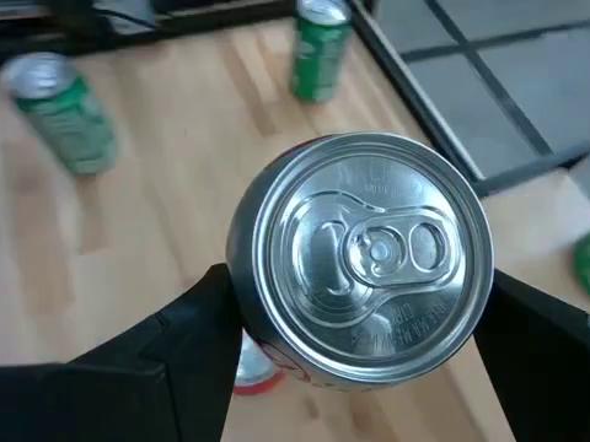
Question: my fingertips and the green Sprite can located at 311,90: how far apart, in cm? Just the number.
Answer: 45

